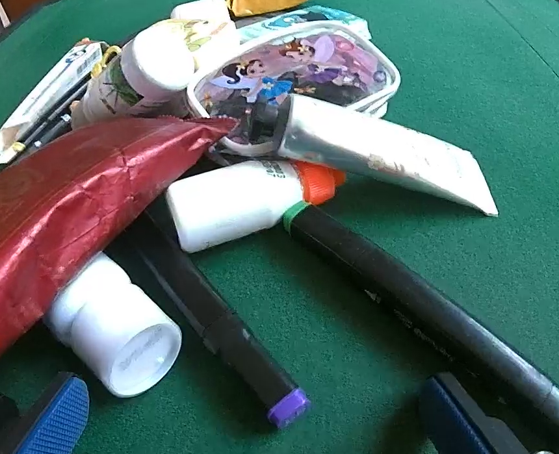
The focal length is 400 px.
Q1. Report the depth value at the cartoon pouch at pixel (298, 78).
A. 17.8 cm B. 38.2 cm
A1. A.

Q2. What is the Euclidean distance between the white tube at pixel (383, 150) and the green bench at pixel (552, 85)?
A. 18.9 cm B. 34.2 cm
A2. A.

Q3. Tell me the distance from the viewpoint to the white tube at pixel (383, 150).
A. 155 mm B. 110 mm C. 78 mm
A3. A.

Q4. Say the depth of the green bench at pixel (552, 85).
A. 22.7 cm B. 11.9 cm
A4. A.

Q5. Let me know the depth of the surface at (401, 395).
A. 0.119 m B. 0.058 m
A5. A.

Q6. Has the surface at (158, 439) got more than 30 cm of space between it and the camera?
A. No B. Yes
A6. A.

